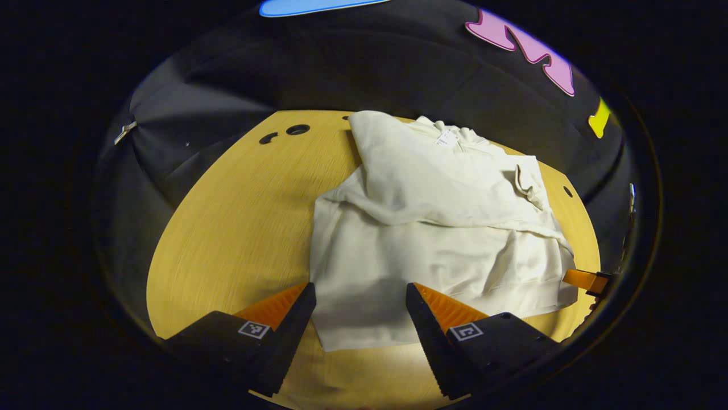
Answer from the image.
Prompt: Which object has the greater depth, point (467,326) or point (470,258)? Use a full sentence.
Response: Given point (467,326) and point (470,258), the farther one from the lens is point (470,258).

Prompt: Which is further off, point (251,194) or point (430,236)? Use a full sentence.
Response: Checking point (251,194) against point (430,236), the farther from the camera turns out to be point (251,194).

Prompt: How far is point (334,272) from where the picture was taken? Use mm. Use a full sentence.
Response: The range from the camera to point (334,272) is 168mm.

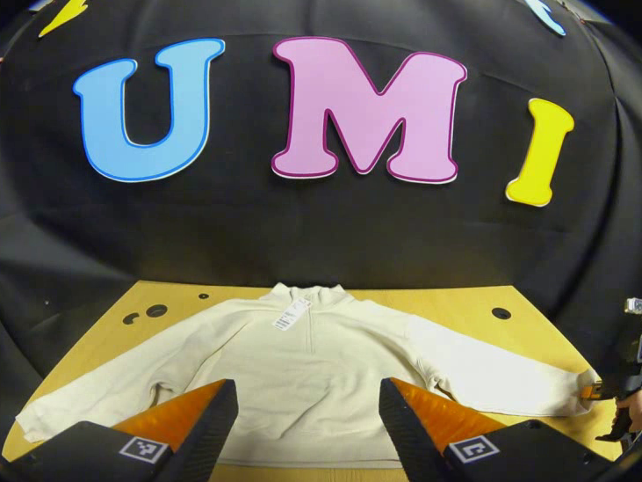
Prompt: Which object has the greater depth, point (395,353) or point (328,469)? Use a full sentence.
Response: Given point (395,353) and point (328,469), the farther one from the lens is point (395,353).

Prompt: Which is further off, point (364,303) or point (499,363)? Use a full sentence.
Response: Checking point (364,303) against point (499,363), the farther from the camera turns out to be point (364,303).

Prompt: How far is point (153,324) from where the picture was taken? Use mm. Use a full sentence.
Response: The range from the camera to point (153,324) is 503mm.

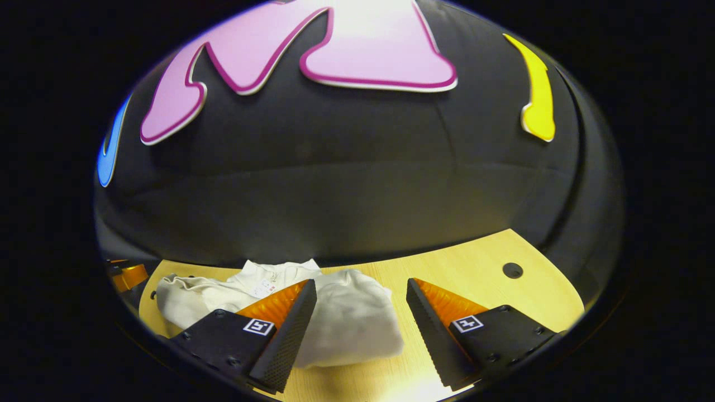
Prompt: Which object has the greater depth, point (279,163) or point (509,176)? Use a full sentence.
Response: Given point (279,163) and point (509,176), the farther one from the lens is point (509,176).

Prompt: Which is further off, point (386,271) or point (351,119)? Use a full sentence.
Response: Checking point (386,271) against point (351,119), the farther from the camera turns out to be point (386,271).

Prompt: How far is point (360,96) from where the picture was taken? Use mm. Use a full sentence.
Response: The range from the camera to point (360,96) is 143mm.

